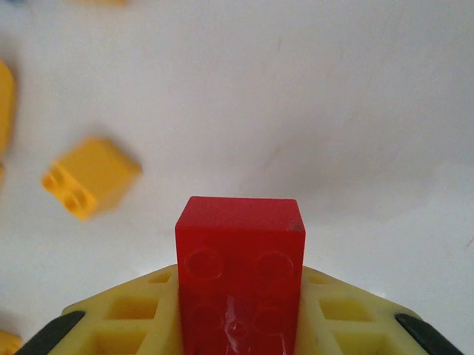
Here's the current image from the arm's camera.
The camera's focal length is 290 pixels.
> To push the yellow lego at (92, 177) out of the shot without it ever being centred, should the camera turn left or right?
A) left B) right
B
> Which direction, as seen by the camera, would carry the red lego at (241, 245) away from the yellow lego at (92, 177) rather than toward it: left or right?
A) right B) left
A
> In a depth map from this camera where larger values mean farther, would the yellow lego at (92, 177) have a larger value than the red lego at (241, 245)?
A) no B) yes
B
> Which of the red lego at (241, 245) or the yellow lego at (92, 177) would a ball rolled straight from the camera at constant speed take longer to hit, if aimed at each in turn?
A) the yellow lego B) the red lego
A
